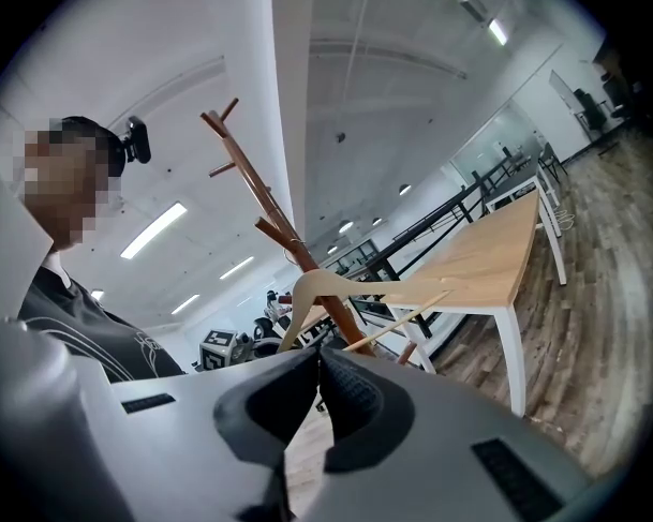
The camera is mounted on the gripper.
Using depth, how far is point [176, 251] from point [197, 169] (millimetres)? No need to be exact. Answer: 2166
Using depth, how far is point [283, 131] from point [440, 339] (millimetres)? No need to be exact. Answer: 2090
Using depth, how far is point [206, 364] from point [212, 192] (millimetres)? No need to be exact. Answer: 3293
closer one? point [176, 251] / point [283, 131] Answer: point [283, 131]
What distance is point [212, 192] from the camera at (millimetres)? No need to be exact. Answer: 2511
